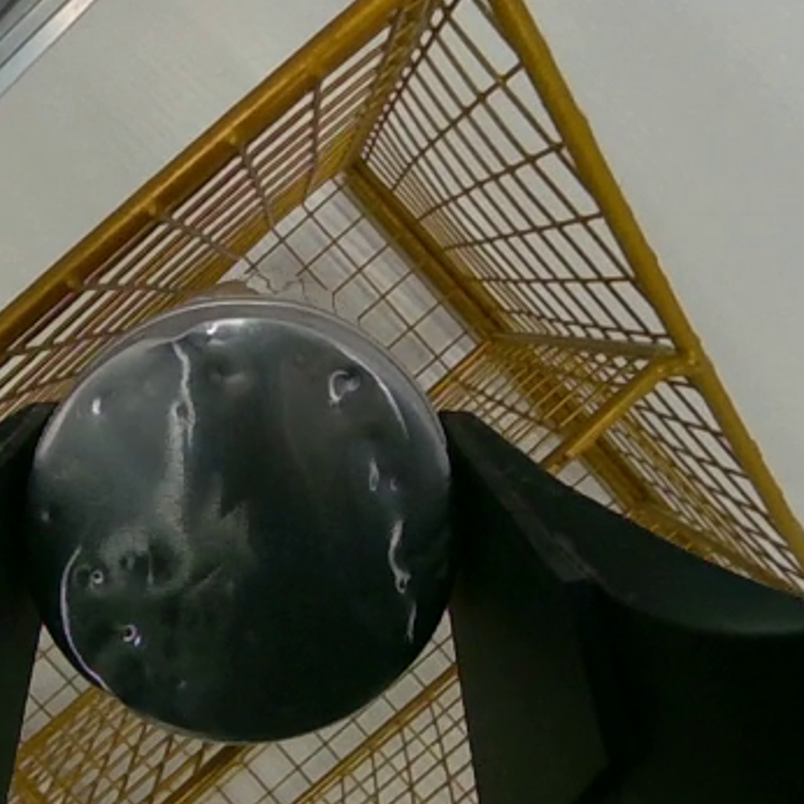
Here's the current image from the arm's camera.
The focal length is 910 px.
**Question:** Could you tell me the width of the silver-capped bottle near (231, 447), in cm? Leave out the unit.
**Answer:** 5.4

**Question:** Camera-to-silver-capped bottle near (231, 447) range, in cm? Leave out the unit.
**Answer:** 11.3

